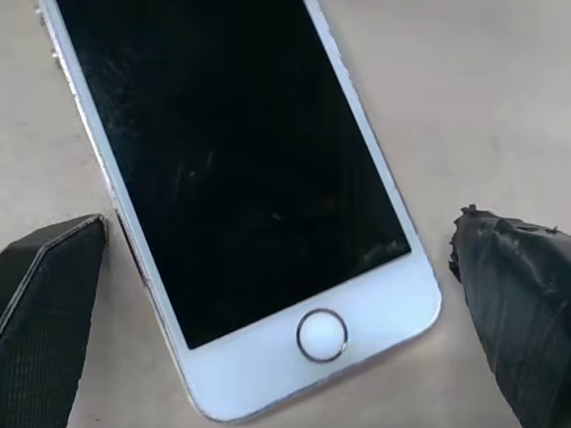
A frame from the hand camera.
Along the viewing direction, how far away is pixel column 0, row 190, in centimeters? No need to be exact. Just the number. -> 9
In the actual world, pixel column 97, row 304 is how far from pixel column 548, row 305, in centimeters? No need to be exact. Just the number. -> 7
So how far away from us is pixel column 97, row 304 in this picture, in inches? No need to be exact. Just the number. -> 4
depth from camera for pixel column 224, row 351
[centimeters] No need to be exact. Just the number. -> 9
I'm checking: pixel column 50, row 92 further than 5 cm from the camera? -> Yes.
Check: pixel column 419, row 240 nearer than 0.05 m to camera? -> No.
